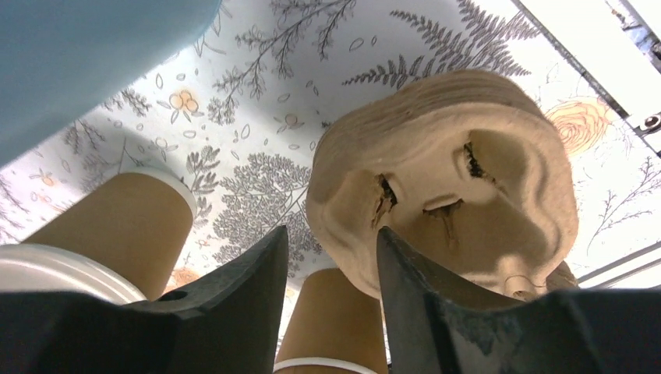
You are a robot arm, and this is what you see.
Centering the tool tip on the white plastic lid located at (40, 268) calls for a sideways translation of 13.8 cm to the left.
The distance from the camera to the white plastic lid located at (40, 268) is 15.8 cm.
